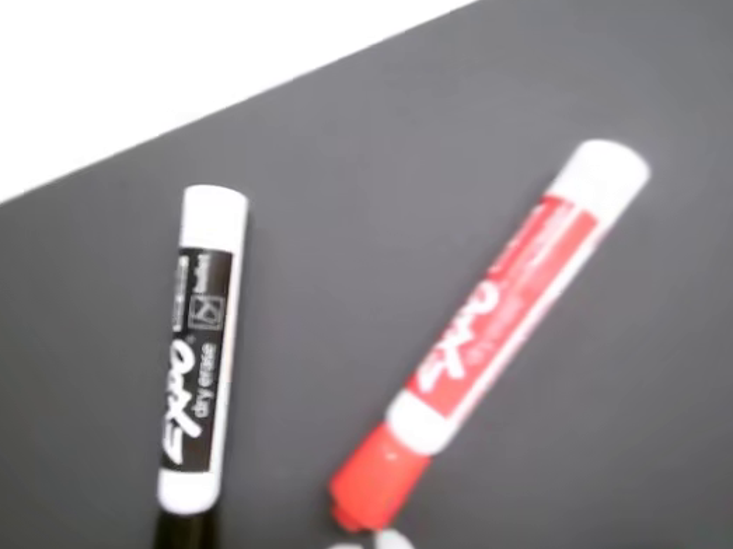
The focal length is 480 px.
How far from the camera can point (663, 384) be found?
0.138 metres

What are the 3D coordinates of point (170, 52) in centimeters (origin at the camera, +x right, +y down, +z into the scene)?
(-7.0, -7.9, 17.4)

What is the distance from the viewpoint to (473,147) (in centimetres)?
15.5

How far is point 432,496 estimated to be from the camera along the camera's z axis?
141mm

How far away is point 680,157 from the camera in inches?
5.75

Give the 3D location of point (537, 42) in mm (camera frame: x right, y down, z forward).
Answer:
(52, -71, 157)

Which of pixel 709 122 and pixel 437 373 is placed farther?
pixel 709 122

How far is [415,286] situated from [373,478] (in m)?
0.058

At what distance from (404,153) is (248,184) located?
0.171 feet

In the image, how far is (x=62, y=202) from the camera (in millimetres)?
172

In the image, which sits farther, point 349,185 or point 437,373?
point 349,185

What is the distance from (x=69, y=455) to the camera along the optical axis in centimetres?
16.0

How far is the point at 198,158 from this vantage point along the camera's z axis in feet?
0.546

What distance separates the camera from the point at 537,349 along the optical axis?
5.62 inches

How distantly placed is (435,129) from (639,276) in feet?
0.241

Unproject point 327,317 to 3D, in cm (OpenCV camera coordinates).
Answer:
(-1.2, 1.4, 15.3)

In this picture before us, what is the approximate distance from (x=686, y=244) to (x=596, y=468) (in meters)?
0.067

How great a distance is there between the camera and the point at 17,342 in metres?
0.168

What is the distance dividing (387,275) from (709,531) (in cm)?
11.1

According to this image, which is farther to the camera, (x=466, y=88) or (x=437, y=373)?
(x=466, y=88)

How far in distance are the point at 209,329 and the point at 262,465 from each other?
4.9cm
